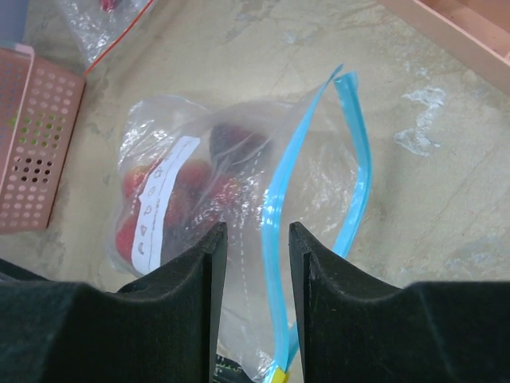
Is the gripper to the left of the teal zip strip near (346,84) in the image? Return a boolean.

true

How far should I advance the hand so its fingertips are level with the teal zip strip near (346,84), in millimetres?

approximately 127 millimetres

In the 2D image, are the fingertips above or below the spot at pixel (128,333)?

above

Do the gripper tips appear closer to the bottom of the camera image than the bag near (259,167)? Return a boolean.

true

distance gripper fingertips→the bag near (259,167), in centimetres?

approximately 6 centimetres

